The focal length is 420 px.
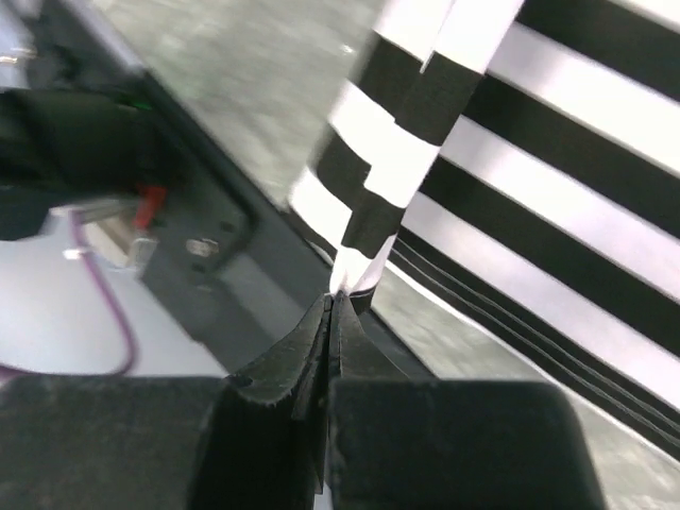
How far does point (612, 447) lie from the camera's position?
0.193m

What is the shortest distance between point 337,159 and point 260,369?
0.140 metres

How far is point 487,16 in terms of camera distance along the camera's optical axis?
0.454 ft

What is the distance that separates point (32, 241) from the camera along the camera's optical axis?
35.2cm

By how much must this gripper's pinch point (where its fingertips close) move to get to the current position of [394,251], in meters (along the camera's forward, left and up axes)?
(0.062, -0.029, 0.019)

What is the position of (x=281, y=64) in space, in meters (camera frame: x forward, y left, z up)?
(0.208, 0.034, 0.094)

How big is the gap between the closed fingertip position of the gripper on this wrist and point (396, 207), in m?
0.044

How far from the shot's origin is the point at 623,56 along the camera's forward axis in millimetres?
147

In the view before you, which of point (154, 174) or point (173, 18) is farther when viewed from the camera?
point (154, 174)

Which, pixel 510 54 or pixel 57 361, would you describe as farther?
pixel 57 361

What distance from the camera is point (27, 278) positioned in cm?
34.0

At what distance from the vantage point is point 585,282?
176 mm

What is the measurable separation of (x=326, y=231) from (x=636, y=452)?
17.9 cm

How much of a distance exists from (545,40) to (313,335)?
0.462 feet

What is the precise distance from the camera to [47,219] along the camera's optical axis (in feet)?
0.686

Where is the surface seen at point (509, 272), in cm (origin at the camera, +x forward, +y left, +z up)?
(18.9, -7.3, -0.9)

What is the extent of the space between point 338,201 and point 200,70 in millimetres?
110

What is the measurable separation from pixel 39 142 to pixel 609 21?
24.8 cm

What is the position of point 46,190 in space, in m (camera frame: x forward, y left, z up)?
(0.193, 0.141, 0.029)

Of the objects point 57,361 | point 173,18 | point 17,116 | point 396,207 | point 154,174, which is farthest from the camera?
point 57,361

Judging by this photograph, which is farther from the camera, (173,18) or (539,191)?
(173,18)

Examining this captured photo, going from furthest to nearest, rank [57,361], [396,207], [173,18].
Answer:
1. [57,361]
2. [173,18]
3. [396,207]

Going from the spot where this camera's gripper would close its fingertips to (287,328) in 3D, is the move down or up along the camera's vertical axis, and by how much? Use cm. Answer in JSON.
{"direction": "down", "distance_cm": 2.8}

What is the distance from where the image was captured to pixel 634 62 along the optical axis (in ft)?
0.480

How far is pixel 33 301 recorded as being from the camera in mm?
337

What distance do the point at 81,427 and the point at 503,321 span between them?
192 mm

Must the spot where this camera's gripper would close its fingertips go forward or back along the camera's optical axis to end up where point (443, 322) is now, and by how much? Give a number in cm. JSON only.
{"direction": "forward", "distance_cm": 6.3}
